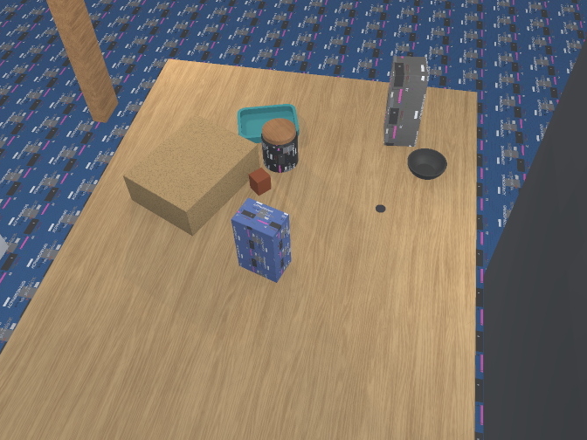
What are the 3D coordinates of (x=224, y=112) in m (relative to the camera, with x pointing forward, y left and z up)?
(1.466, 0.179, 0.278)

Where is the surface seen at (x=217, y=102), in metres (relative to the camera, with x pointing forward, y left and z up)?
(1.491, 0.201, 0.308)

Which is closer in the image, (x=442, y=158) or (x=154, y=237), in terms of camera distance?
(x=154, y=237)

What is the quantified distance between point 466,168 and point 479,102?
157.5 centimetres

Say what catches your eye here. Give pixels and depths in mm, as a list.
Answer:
- jar [279,145]: 1256 mm
- bowl [426,163]: 1327 mm
- box [405,100]: 1264 mm

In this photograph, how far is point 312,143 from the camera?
4.544ft

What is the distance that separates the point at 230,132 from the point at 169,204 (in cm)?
23.6

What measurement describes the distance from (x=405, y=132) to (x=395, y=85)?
0.141 m

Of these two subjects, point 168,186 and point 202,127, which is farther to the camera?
point 202,127

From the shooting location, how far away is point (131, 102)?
9.206 ft

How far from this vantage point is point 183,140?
1282 mm

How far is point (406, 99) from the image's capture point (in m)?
1.260

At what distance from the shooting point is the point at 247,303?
1.108 metres

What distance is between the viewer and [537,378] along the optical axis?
132.0 cm

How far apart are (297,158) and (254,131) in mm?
158

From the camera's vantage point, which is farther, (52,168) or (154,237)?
(52,168)

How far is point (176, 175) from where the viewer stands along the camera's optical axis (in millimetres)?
1216

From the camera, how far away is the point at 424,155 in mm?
1326
